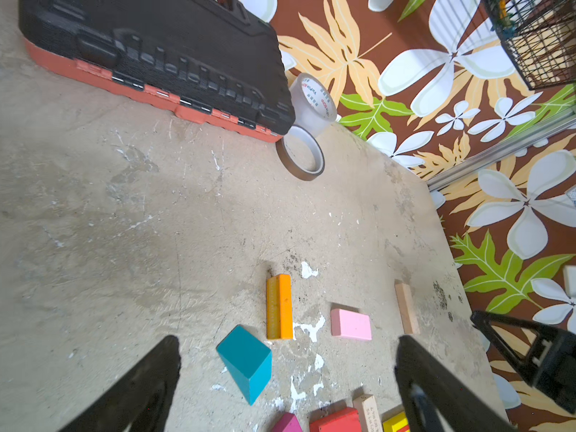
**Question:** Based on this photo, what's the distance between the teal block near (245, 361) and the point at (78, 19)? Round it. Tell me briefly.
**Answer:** Straight line: 29 cm.

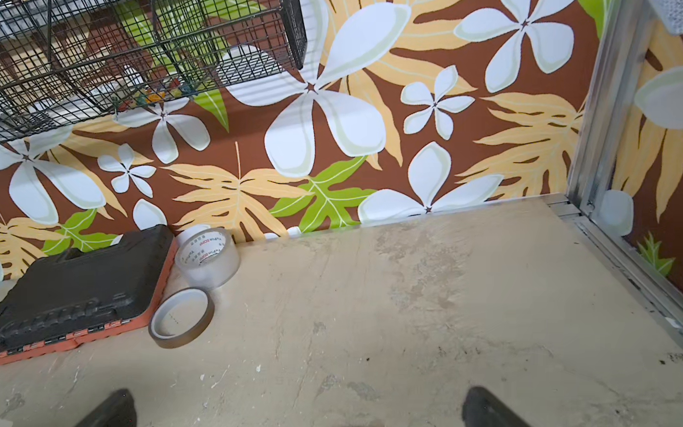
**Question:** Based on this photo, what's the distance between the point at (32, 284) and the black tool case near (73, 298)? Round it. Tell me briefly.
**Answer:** Straight line: 13 cm.

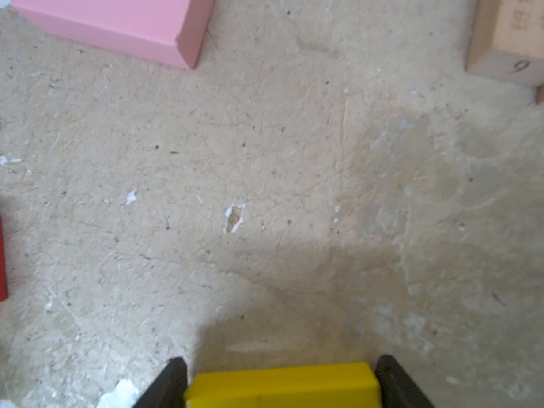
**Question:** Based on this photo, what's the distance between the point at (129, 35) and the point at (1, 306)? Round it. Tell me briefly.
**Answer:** Straight line: 10 cm.

